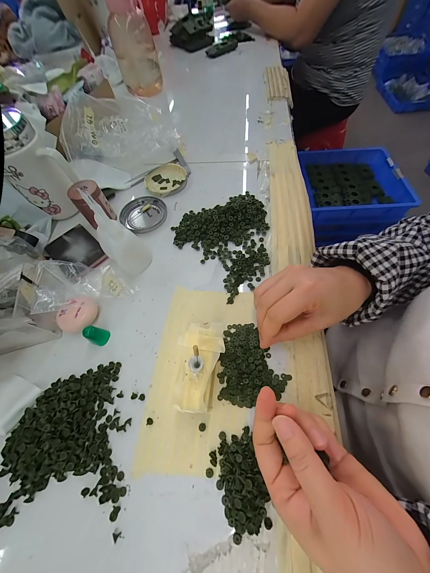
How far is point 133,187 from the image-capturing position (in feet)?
1.348

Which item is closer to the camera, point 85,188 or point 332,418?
point 332,418

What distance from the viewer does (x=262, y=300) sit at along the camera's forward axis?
22.9 centimetres

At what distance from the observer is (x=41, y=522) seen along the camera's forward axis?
0.637ft

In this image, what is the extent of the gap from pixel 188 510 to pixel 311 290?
0.740 feet

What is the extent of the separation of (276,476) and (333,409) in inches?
3.79

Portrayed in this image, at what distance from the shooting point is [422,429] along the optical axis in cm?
17.3

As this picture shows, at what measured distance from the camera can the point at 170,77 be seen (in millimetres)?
957

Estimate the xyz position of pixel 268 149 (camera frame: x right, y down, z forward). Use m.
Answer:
(0.108, -0.274, 0.431)

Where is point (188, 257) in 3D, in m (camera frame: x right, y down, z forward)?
(-0.040, -0.044, 0.323)

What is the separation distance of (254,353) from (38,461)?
9.34 inches

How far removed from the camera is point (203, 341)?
22.7 centimetres

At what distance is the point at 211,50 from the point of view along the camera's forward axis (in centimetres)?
71.9

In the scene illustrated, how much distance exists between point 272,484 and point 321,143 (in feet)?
4.649

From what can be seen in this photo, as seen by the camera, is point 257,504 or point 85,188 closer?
point 257,504

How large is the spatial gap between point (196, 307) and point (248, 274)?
0.282 ft

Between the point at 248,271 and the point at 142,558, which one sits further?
the point at 248,271

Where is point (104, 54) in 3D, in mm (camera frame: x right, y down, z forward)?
(-323, -679, 628)

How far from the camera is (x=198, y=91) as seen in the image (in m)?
0.966

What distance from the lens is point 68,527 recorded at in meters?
0.191

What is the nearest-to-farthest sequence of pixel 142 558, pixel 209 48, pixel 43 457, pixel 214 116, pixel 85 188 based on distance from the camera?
pixel 142 558, pixel 43 457, pixel 85 188, pixel 209 48, pixel 214 116

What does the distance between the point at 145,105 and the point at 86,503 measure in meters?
0.595

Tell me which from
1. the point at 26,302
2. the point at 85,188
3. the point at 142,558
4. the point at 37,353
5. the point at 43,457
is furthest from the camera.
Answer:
the point at 85,188
